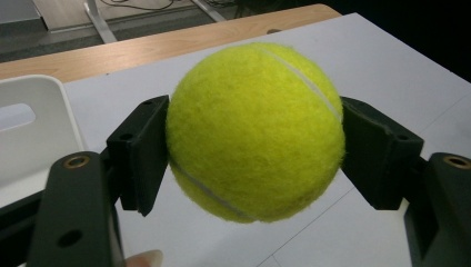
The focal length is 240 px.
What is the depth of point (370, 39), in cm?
53.9
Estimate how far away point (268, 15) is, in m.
0.58
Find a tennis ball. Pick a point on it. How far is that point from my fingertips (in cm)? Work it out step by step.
Where the fingertips would meet: pixel (246, 123), depth ≈ 10.8 cm
Tennis ball: pixel (256, 138), depth ≈ 7.6 cm
Ahead = object depth − fingertip depth = 7.6 − 10.8 = -3.2 cm
Right of the fingertips ≈ 0.2 cm
Down from the fingertips ≈ 0.6 cm
Straight-line distance = √(ahead² + right² + down²) = √((-3.2)² + 0.2² + 0.6²) = 3.3 cm
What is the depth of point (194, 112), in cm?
8.3
